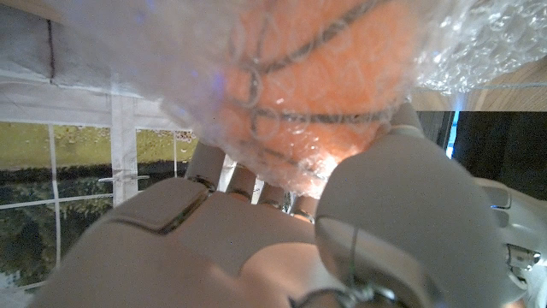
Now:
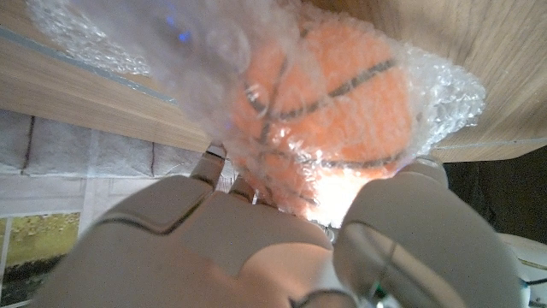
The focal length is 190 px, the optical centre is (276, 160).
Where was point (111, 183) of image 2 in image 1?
[135, 103]
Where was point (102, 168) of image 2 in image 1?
[125, 87]
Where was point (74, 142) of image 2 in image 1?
[94, 54]
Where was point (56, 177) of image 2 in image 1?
[83, 90]
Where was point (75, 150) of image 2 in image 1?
[96, 63]
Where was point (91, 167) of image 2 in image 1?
[114, 83]
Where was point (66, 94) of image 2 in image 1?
out of view
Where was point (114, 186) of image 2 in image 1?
[138, 106]
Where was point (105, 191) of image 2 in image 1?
[130, 110]
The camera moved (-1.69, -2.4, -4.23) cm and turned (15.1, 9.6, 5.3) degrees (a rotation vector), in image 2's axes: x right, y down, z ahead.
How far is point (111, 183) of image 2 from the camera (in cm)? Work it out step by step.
Match in image 1: (135, 103)
Lens distortion: small
Corrected for the turn = (135, 103) rotated by (-15.1, -9.6, -5.3) degrees = (82, 166)
Disparity in x = 82 - 111 = -29 px
Pixels from centre = 82 - 276 = -194 px
Depth = (focal length * move right - pixels from centre * move ahead) / disparity = (190 * (-1.69) - (-194) * (-4.23)) / (-29) = (-321.1 - 820.62) / (-29) = -1141.72 / (-29) = 39.4 cm
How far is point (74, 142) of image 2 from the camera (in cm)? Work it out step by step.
Match in image 1: (94, 54)
Lens distortion: small, but non-square pixels can throw off triangulation
Depth by eye ~ 35.0 cm
